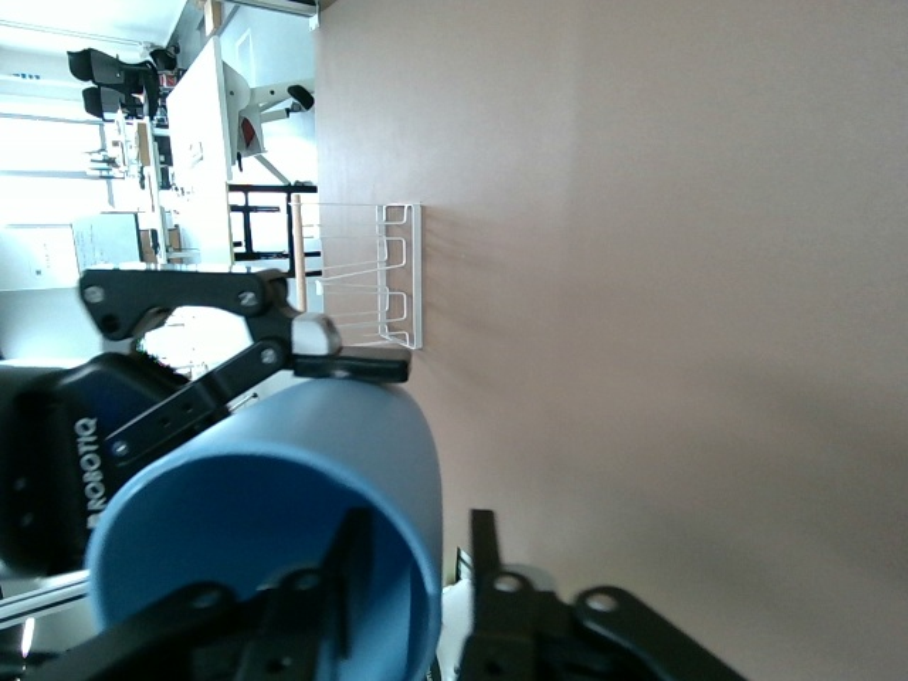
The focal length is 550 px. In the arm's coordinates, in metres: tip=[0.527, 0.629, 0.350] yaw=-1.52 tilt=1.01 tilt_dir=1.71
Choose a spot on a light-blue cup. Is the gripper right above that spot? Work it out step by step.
Light-blue cup: pixel (244, 504)
Spot straight below the gripper: (421, 542)
Error right in the picture ≈ -0.048 m
Error up in the picture ≈ 0.003 m
Picture right, in the arm's axes = (cos(yaw), sin(yaw)) = (cos(-1.52), sin(-1.52)) = (0.051, -0.999)
Picture up, in the arm's axes = (-sin(yaw), cos(yaw)) = (0.999, 0.051)
Move = error right × picture right + error up × picture up = -0.048 × (0.051, -0.999) + 0.003 × (0.999, 0.051) = (0.001, 0.048) m
Target = tip + move = (0.527, 0.629) + (0.001, 0.048) = (0.528, 0.677) m
Distance to move = √(0.001² + 0.048²) = 0.048 m
Lined up (within 0.02 m)? 0.048 ≥ 0.02, so no
